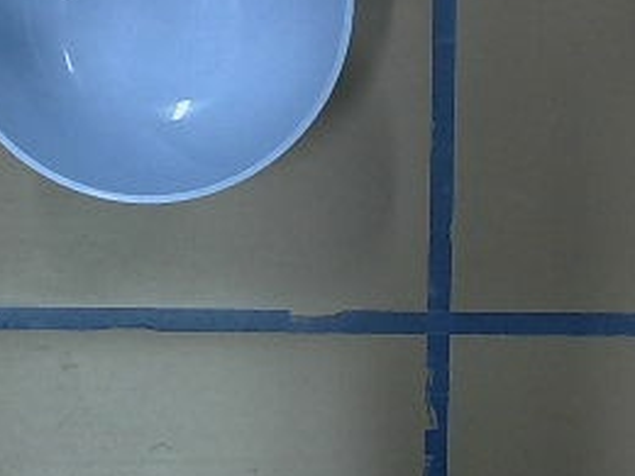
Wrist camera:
Give the depth of the point at (592, 189) relative to the camera. No need to be exact.

The point at (592, 189) is at a depth of 489 millimetres.

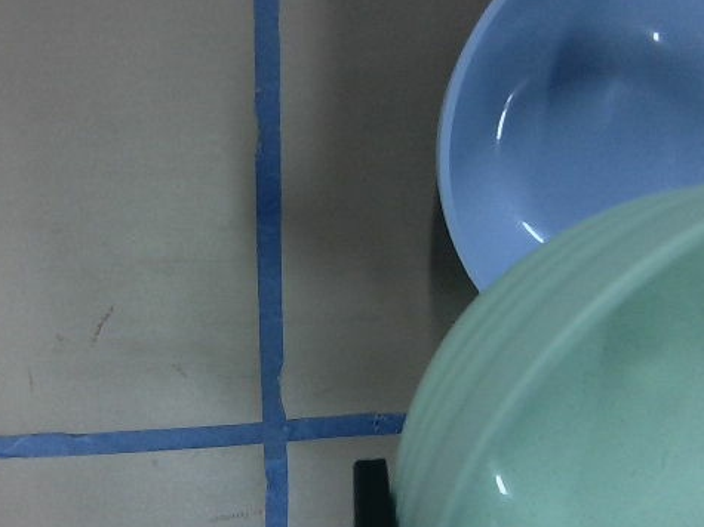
Give the depth of the point at (703, 24) relative to the camera. No need to be exact.

The point at (703, 24) is at a depth of 253 millimetres.

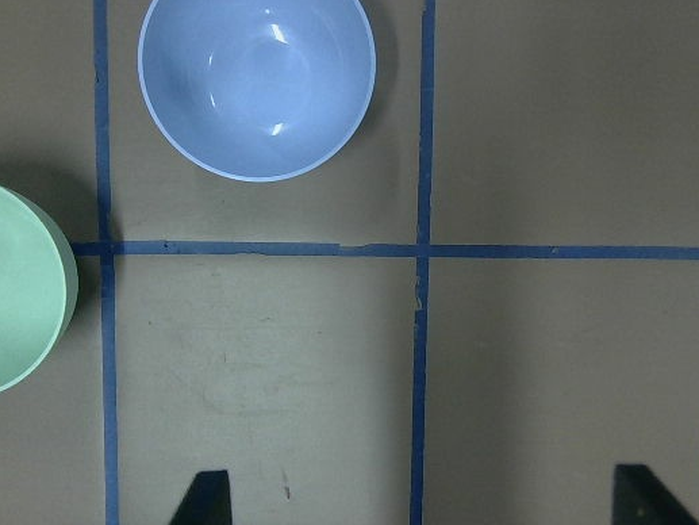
Give the depth of the point at (384, 87) relative to the camera. No need to be exact.

The point at (384, 87) is at a depth of 470 millimetres.

